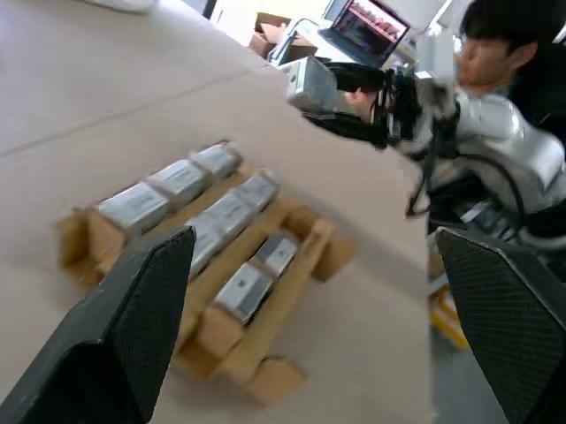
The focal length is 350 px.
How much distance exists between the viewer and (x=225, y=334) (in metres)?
0.204

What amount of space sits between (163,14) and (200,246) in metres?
0.557

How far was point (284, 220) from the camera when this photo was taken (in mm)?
318

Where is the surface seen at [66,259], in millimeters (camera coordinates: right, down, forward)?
(-133, 27, 214)

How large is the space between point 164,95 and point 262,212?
0.227m

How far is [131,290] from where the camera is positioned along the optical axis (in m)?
0.064

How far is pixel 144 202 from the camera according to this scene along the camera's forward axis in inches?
8.76

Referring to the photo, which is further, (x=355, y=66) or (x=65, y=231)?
(x=355, y=66)

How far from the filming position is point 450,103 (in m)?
0.311

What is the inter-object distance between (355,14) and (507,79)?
762 millimetres

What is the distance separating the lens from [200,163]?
28.0 centimetres

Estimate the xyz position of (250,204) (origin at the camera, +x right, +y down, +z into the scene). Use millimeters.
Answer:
(-25, -8, 272)

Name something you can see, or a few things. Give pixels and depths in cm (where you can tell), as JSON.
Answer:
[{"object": "person", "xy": [495, 49], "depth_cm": 86.0}, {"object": "tray", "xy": [265, 353]}]

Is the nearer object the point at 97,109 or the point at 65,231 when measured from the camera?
the point at 65,231

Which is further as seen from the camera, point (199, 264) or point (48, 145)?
point (48, 145)

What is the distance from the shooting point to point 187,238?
0.096 meters

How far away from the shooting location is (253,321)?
21.4 cm

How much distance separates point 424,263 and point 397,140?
181mm
